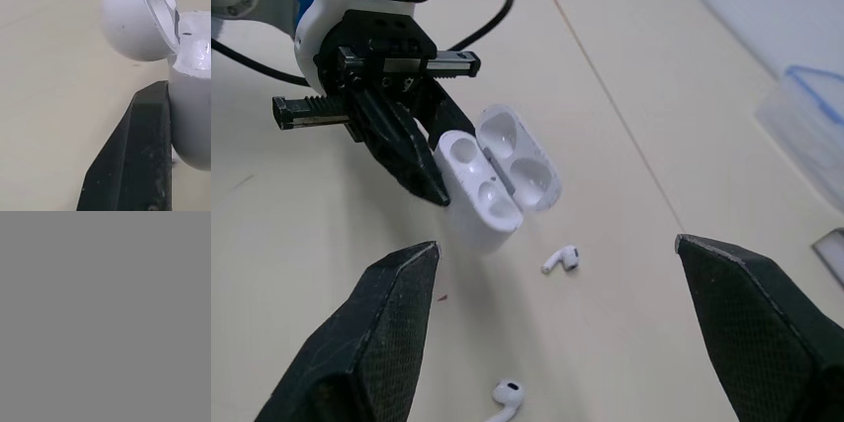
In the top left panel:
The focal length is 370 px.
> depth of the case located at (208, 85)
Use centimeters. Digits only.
7.3
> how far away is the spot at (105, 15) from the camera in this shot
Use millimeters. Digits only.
78
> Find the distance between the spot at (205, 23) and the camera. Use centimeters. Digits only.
9.0
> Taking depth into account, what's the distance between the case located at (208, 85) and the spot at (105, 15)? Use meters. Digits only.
0.026
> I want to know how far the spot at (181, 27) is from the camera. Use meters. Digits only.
0.089
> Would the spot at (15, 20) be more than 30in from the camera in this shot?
nope
